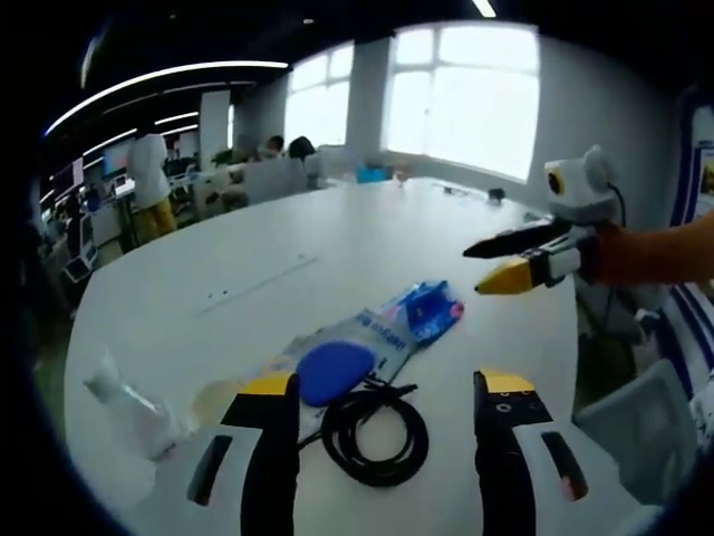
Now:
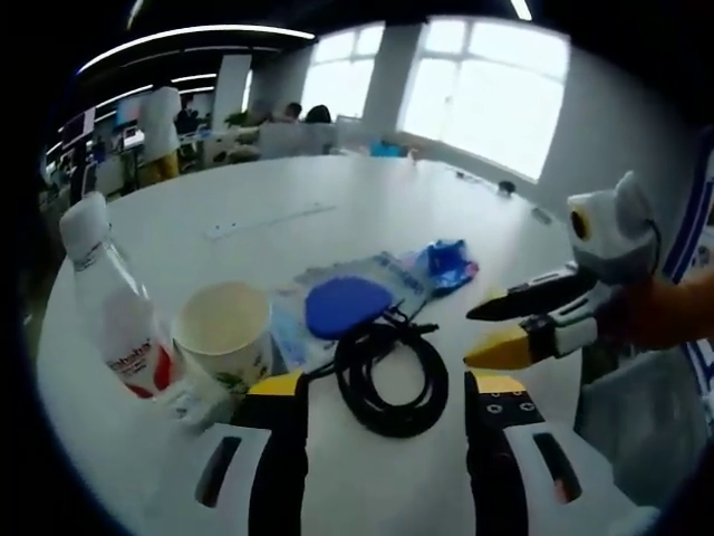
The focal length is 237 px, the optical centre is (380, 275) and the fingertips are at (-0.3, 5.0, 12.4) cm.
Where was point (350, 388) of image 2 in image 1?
[337, 448]
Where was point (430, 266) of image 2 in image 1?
[410, 320]
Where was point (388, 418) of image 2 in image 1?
[372, 471]
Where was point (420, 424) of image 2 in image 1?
[401, 476]
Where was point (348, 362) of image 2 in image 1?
[335, 428]
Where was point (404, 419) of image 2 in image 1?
[387, 473]
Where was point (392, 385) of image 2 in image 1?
[375, 445]
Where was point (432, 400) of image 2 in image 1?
[412, 455]
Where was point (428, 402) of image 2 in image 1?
[409, 457]
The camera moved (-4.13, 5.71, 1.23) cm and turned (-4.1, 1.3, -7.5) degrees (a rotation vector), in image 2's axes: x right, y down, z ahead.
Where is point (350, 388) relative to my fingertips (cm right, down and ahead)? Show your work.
Same point in image 1: (337, 448)
Lens distortion: too large to triangulate
Depth by eye ≈ 18.2 cm
Right of the camera ≈ -2.5 cm
Down from the camera ≈ 9.4 cm
Offset = (right, down, depth) - fingertips = (-2.5, 9.4, 18.2) - (-0.3, 5.0, 12.4) = (-2.2, 4.4, 5.8) cm
Would the fingertips close on that exact spot? no
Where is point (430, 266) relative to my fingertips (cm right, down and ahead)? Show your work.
Same point in image 1: (410, 320)
Lens distortion: small
Without the rotation = (410, 320) rotated by (4.1, -1.3, 7.5) degrees = (399, 306)
Shift in y = 306 - 266 = 40 px
Pixels from centre = 306 - 275 = 31 px
Depth = (focal length × move down - pixels from centre × move ahead) / shift = (237 × 5.71 - 31 × 1.23) / 40 = (1353.27 - 38.13) / 40 = 1315.14 / 40 = 32.9 cm
Right of the camera = (x - centre x) × depth / focal length = (430 - 380) × 32.9 / 237 = 6.9 cm
Down from the camera = (y - centre y) × depth / focal length = (266 - 275) × 32.9 / 237 = -1.2 cm
Offset = (right, down, depth) - fingertips = (6.9, -1.2, 32.9) - (-0.3, 5.0, 12.4) = (7.2, -6.2, 20.5) cm
Would the fingertips close on that exact spot? no
